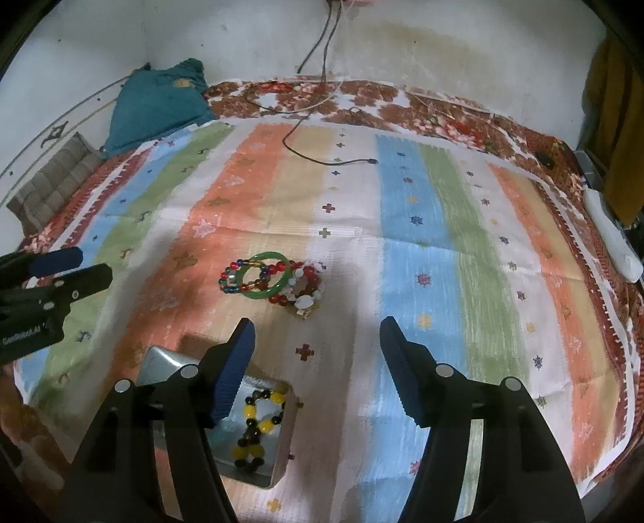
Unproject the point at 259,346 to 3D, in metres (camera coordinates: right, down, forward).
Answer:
(-0.067, 0.091, 0.252)

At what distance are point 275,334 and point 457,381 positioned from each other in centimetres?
22.2

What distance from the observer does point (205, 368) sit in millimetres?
76

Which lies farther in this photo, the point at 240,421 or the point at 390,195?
the point at 390,195

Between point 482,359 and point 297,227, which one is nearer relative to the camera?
point 482,359

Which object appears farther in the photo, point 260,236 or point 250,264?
point 260,236

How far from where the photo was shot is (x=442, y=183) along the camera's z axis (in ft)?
1.489

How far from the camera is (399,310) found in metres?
0.281

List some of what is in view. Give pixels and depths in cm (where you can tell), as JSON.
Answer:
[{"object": "multicoloured bead bracelet", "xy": [231, 279]}, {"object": "green bangle", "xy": [265, 279]}, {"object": "metal tin", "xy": [157, 366], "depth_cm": 18.2}]

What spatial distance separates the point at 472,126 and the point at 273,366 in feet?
2.944

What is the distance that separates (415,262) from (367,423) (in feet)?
0.703

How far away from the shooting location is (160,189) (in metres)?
0.417

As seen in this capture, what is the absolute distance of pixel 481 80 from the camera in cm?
60.1

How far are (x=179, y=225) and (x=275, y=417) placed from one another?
318mm

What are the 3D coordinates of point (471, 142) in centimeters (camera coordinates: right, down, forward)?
(47.8, -38.3, 61.1)

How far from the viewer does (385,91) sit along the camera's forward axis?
0.698m

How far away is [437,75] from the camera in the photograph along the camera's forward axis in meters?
0.651

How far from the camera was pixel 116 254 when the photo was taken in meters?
0.315
